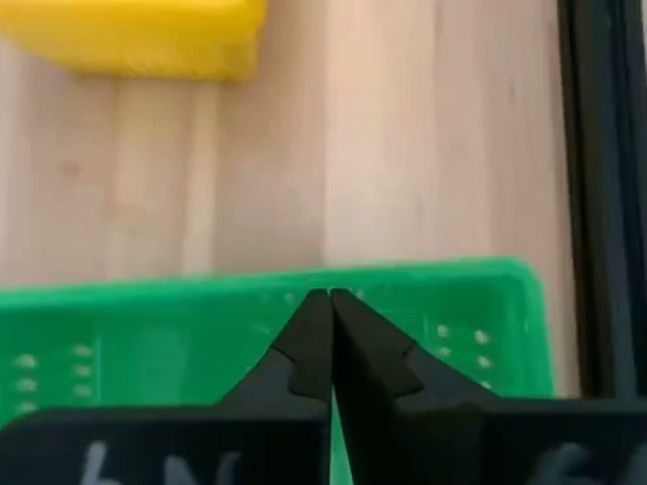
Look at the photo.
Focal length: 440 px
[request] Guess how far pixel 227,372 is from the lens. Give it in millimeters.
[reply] 155
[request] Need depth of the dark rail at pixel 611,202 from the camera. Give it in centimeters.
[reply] 16.4
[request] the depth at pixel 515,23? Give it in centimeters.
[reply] 18.9
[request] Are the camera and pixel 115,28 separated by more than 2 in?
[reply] yep
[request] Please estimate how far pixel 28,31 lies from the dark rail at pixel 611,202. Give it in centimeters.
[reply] 21.2
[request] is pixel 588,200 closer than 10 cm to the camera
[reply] nope
